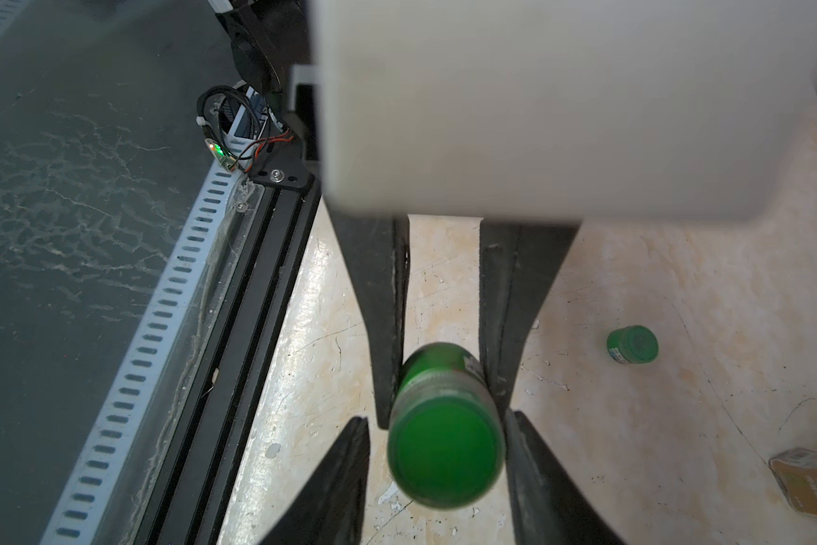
To place the lid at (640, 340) at the green jar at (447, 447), the robot would have to move it horizontally to the left in the image.
the lid is the destination; in depth from the camera, the green jar goes farther
